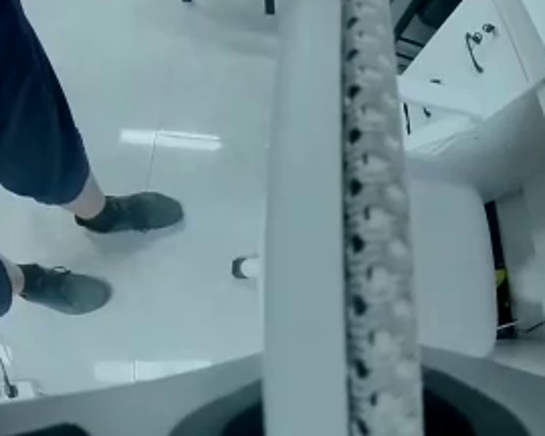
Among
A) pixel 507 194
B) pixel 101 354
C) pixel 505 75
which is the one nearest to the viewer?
pixel 505 75

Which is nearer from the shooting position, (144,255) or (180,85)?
(144,255)

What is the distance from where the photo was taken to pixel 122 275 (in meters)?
0.799

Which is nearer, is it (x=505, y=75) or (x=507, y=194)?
(x=505, y=75)

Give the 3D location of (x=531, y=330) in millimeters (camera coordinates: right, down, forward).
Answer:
(769, 373, 693)

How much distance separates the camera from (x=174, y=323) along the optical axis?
785 millimetres

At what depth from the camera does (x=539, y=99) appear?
341 mm

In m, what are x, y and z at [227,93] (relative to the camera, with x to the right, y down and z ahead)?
(-0.159, -0.398, 0.962)

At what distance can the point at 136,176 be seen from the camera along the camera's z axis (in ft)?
2.835

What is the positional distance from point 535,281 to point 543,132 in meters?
0.527

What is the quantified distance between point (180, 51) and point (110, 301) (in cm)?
80.5

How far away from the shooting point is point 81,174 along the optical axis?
538mm

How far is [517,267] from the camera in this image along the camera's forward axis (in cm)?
80.0

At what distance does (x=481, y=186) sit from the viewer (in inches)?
31.20

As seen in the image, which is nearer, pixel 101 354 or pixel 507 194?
pixel 101 354

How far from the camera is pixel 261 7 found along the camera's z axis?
1076 millimetres

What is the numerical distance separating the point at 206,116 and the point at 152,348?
0.669 m

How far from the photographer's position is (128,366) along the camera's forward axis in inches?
29.23

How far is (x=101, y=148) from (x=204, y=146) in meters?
0.305

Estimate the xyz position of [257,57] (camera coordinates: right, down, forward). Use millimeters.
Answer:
(-74, -565, 1014)

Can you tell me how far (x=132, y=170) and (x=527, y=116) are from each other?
98.3cm

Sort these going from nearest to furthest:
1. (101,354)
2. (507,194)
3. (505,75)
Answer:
1. (505,75)
2. (101,354)
3. (507,194)

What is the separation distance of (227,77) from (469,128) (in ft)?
2.563
